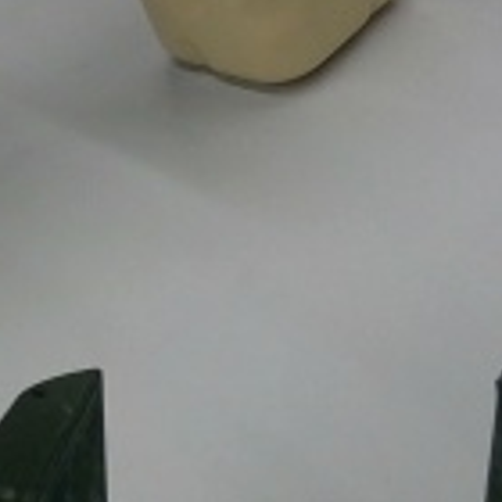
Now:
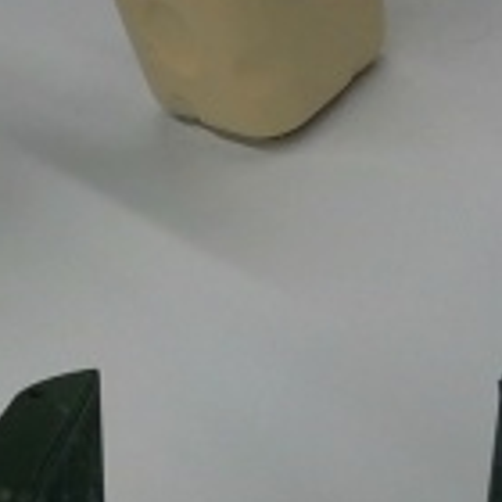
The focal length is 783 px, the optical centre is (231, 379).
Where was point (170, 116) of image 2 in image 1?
[177, 64]
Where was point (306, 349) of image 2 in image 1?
[321, 299]
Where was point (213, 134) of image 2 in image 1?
[223, 82]
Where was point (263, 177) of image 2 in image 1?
[276, 124]
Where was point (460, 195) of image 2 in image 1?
[486, 134]
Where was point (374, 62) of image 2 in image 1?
out of view
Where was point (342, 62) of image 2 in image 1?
out of view
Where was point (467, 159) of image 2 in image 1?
[494, 96]
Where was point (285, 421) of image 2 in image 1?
[298, 375]
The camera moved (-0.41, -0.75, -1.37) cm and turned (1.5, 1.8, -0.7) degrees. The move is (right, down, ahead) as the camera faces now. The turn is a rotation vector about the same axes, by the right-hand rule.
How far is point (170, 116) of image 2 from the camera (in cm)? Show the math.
In image 1: (177, 64)
Lens distortion: small
Corrected for the turn = (177, 64) rotated by (-1.5, -1.8, 0.7) degrees = (157, 86)
Parallax in y = 86 - 116 = -30 px
Pixels from centre = 86 - 379 = -293 px
Depth = (focal length · move down - pixels from centre · move ahead) / parallax = (783 · (-0.75) - (-293) · (-1.37)) / (-30) = (-587.25 - 401.41) / (-30) = -988.66 / (-30) = 33.0 cm
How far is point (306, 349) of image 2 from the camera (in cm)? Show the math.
In image 1: (321, 299)
Lens distortion: small
Corrected for the turn = (321, 299) rotated by (-1.5, -1.8, 0.7) degrees = (297, 321)
Parallax in y = 321 - 349 = -28 px
Pixels from centre = 321 - 379 = -58 px
Depth = (focal length · move down - pixels from centre · move ahead) / parallax = (783 · (-0.75) - (-58) · (-1.37)) / (-28) = (-587.25 - 79.46) / (-28) = -666.71 / (-28) = 23.8 cm
